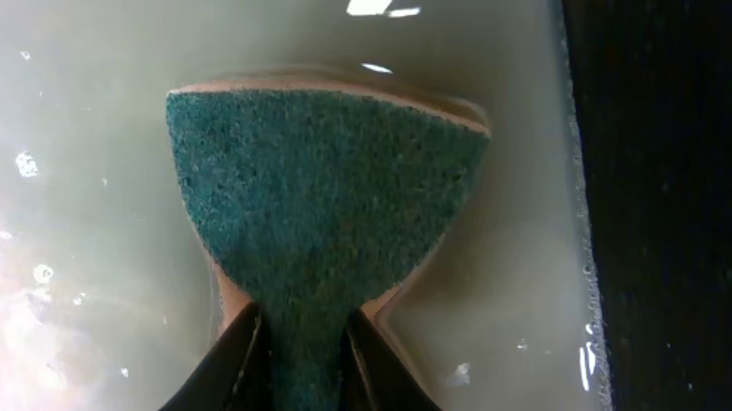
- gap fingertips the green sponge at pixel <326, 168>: 34 mm
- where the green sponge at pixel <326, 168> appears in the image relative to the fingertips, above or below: above
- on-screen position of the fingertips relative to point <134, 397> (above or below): above
